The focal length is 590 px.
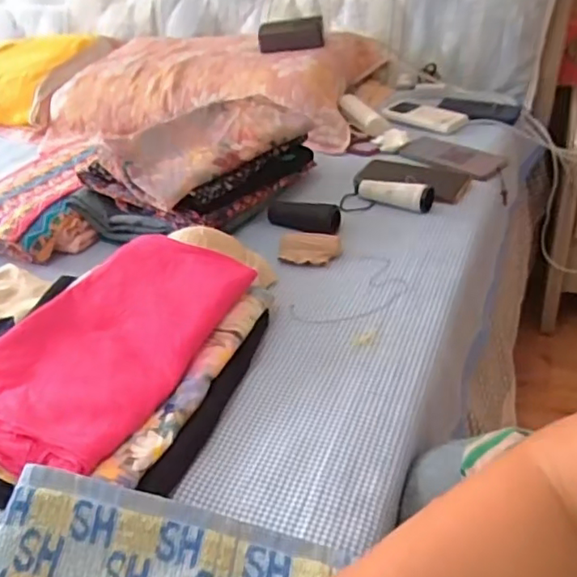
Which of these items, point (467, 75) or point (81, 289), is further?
point (467, 75)

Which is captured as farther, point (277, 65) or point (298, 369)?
point (277, 65)

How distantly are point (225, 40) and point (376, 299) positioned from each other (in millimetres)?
819

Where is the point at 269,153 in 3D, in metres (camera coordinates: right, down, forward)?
(-0.030, -0.201, 0.871)

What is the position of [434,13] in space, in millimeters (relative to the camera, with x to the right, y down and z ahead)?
(295, -558, 1210)

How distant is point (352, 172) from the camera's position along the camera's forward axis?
0.980 metres

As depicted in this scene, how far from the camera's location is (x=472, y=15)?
119.1cm

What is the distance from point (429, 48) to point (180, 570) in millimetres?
1110

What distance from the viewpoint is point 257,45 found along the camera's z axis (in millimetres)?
1202

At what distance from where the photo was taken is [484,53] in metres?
1.209

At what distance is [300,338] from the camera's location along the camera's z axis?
25.65 inches

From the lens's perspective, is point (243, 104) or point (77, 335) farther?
point (243, 104)

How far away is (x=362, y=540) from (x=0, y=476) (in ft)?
0.983

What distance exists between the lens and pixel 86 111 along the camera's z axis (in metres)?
1.212

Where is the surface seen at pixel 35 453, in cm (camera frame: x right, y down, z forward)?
(-20.4, 13.3, 46.1)

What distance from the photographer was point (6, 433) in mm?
474

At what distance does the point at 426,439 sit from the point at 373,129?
2.168ft

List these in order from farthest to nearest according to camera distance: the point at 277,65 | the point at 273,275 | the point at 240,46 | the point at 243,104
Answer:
the point at 240,46 > the point at 277,65 > the point at 243,104 > the point at 273,275

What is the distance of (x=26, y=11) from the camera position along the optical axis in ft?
5.405

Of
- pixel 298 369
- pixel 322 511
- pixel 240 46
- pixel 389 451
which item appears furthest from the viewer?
pixel 240 46

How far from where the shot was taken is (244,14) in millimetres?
1420

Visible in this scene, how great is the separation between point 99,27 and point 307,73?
2.700 feet

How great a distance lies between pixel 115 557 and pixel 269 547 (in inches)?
4.40
